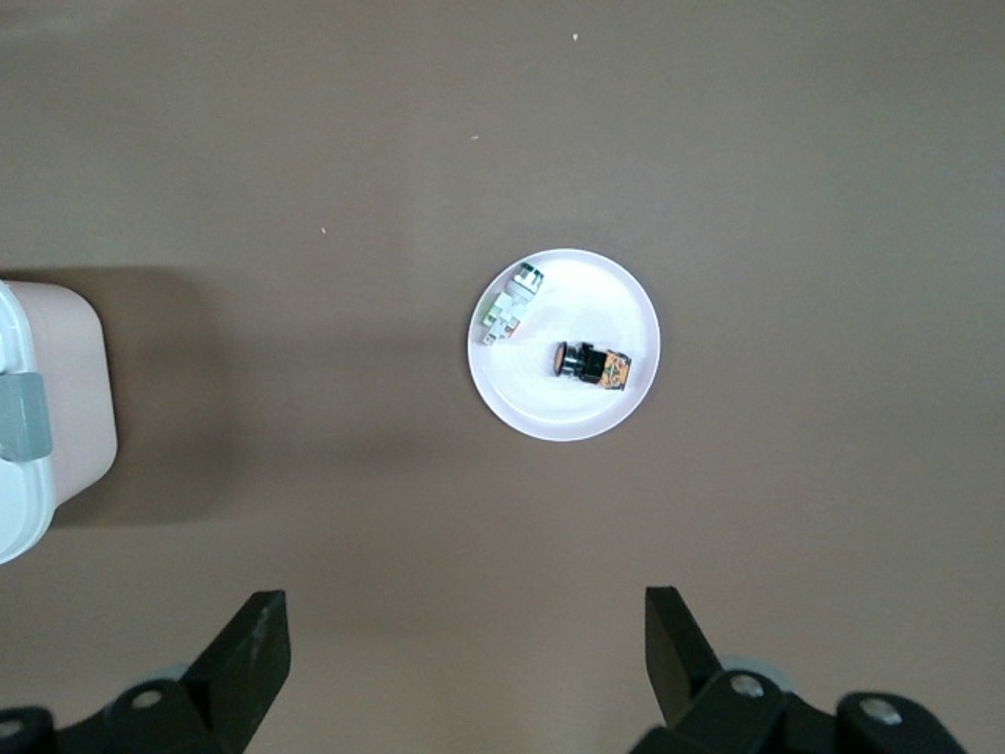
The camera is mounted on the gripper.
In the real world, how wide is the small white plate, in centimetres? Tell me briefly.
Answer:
About 18.3 centimeters across.
